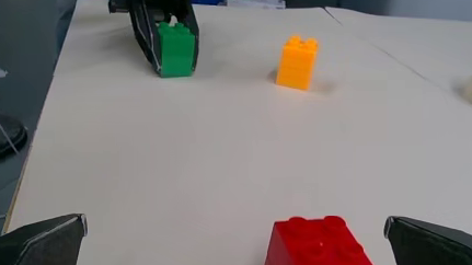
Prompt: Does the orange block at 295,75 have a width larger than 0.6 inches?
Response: Yep.

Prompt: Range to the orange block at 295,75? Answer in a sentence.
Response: The photo places the orange block at 295,75 at a depth of 15.9 inches.

